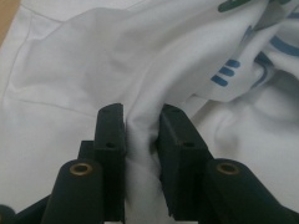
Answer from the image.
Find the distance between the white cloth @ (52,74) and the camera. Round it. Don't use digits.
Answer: fifteen centimetres
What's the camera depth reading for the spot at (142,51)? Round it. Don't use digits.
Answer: thirteen centimetres
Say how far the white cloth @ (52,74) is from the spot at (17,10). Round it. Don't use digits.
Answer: six centimetres
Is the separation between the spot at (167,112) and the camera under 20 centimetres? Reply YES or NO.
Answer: YES
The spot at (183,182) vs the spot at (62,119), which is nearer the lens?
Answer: the spot at (183,182)
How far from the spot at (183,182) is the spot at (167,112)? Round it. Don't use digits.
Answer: three centimetres
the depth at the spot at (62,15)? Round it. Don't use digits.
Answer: seventeen centimetres
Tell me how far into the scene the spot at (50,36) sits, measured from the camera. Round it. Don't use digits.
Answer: sixteen centimetres
